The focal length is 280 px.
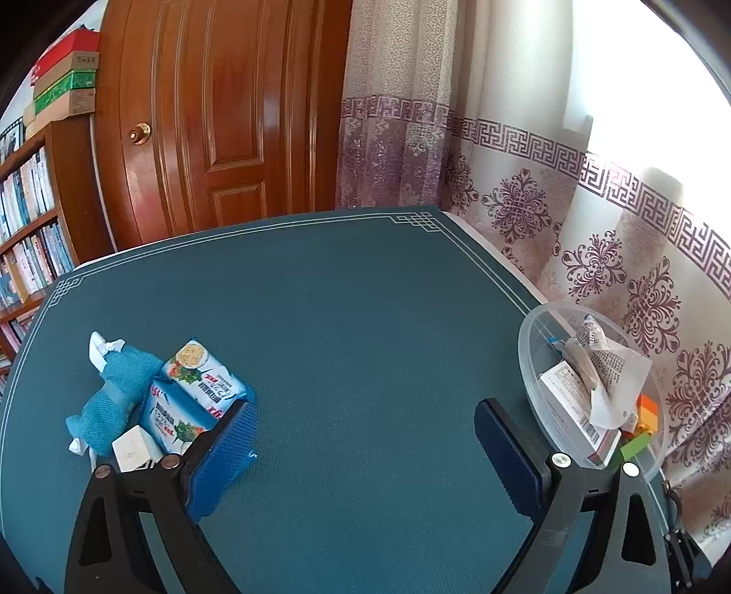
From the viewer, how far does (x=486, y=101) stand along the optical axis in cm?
32.5

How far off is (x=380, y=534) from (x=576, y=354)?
0.23 metres

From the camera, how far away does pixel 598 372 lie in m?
0.19

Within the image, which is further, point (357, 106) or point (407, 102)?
point (357, 106)

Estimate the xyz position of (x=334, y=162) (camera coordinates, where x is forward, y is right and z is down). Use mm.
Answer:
(823, -111, -527)

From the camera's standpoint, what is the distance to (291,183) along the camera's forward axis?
2.706 feet

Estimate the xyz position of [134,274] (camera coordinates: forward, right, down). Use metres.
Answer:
(0.297, -0.335, -0.068)

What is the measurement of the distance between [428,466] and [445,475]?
0.047ft

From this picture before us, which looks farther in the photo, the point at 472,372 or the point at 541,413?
the point at 472,372

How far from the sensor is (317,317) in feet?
0.89

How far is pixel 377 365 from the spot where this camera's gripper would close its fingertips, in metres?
0.11

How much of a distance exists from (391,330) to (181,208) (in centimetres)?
85.7

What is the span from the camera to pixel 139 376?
17.0cm

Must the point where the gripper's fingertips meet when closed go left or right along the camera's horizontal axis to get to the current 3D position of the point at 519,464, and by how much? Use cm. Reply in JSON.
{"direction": "right", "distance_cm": 4.7}

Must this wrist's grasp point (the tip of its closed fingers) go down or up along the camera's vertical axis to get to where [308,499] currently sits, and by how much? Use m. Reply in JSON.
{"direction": "down", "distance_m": 0.081}

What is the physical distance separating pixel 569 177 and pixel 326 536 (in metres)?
0.54

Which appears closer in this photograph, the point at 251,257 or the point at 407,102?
the point at 251,257

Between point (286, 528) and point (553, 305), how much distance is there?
331mm

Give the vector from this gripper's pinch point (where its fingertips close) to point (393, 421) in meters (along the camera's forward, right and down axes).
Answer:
(0.071, 0.020, 0.041)

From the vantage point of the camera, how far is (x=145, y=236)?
0.71 metres

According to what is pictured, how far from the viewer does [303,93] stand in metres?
0.63

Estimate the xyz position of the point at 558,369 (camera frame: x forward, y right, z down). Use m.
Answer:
(0.208, 0.171, 0.043)

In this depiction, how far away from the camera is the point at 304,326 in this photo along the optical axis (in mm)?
263

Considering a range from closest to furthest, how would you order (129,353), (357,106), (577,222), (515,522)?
(515,522), (129,353), (577,222), (357,106)

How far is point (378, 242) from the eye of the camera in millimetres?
386

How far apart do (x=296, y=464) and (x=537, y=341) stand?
258 millimetres

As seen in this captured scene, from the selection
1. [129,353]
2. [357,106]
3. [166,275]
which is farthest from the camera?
[357,106]
